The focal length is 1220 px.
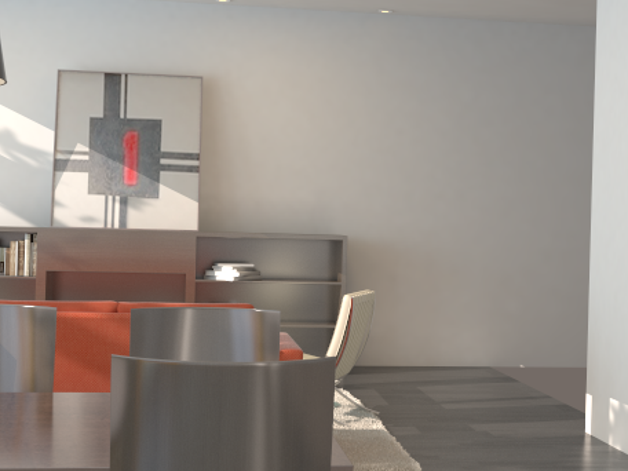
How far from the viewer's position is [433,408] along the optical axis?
842 centimetres

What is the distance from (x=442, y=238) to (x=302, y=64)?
2.00m

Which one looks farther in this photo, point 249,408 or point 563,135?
point 563,135

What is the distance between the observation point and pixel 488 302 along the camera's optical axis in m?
11.0

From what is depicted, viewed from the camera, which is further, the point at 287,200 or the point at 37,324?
the point at 287,200

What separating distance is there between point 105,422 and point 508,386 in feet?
22.2

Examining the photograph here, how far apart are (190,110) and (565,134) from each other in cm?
340

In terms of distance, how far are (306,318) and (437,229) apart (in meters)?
1.44

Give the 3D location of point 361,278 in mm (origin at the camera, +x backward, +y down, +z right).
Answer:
(-10899, 387, 427)

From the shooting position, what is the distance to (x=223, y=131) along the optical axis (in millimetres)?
10769

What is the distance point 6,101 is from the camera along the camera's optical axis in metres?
10.6

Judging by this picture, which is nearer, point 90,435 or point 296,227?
point 90,435

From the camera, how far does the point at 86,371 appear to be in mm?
5919

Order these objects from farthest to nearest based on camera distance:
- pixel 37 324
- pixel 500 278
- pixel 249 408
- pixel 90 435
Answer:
pixel 500 278
pixel 37 324
pixel 90 435
pixel 249 408

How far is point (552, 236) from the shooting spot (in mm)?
11074

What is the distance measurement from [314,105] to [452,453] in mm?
4796

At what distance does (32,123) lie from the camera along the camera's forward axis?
1061 centimetres

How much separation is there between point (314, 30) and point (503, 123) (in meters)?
1.90

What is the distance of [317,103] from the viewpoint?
10.8m

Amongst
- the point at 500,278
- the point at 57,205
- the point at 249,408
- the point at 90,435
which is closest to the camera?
the point at 249,408

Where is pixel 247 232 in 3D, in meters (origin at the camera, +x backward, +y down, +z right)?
(-10.80, -0.03, -0.58)

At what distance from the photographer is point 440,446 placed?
6949mm

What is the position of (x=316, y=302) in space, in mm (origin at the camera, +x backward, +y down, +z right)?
(-10711, 583, 22)
